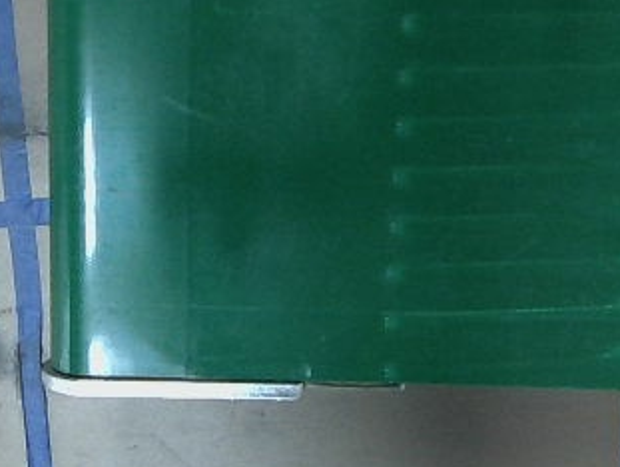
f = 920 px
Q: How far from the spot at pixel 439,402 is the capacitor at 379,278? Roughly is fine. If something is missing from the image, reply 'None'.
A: None
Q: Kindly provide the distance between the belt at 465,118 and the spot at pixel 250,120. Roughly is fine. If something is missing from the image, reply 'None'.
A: I'd say 6 cm.
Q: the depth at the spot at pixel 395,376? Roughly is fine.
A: Roughly 29 cm from the viewpoint.
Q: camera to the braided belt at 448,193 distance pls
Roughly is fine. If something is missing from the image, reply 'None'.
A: None
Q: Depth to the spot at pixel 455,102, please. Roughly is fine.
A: Approximately 28 cm.
